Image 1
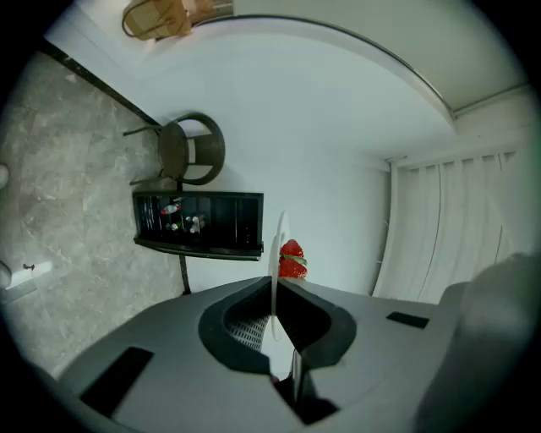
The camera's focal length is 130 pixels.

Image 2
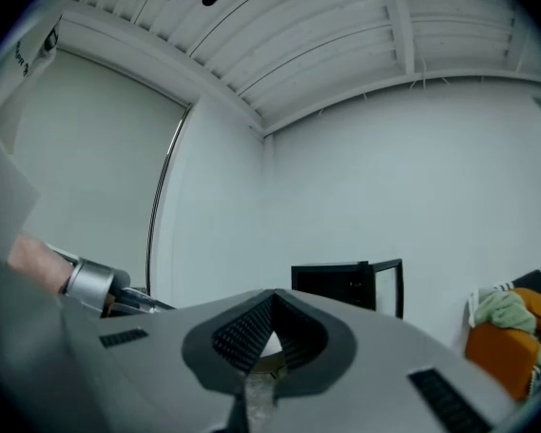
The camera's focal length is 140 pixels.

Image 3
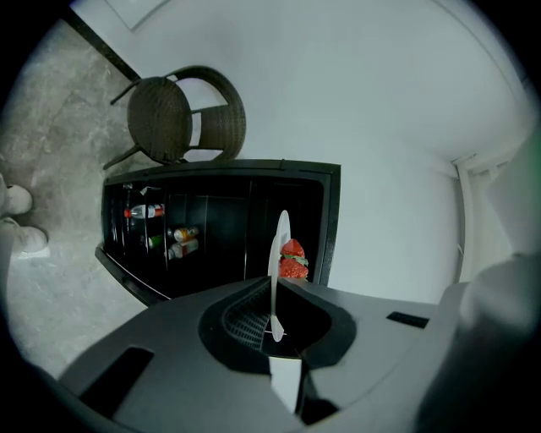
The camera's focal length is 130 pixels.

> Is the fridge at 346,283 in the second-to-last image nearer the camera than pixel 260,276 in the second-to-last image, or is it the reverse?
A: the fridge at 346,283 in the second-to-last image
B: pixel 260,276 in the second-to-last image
A
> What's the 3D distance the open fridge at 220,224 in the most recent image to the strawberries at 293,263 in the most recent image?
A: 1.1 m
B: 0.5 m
B
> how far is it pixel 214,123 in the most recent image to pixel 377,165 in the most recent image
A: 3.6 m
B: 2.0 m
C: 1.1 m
C
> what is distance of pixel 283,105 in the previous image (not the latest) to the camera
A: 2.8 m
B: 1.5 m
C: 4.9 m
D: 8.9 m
B
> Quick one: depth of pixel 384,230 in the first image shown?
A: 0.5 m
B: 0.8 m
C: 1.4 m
C
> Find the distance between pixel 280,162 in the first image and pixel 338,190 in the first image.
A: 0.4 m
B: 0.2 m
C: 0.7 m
C
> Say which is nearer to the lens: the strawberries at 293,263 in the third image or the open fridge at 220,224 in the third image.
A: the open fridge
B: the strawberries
B
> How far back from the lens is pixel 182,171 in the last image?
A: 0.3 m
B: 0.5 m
A
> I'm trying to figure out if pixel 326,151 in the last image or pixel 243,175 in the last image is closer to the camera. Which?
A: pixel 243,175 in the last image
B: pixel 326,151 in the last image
A
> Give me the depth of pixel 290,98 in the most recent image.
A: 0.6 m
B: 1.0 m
A
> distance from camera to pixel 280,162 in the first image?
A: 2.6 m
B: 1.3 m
B
